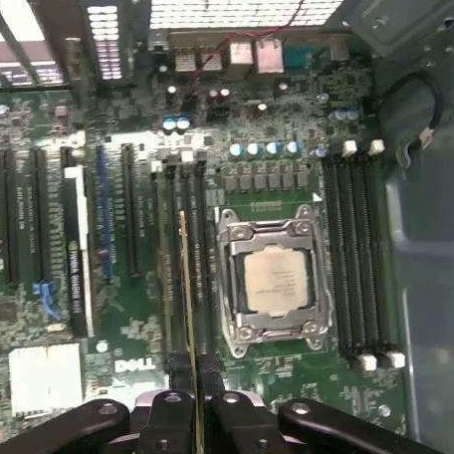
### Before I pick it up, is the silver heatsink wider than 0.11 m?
No

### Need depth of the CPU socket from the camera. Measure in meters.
About 0.271 m

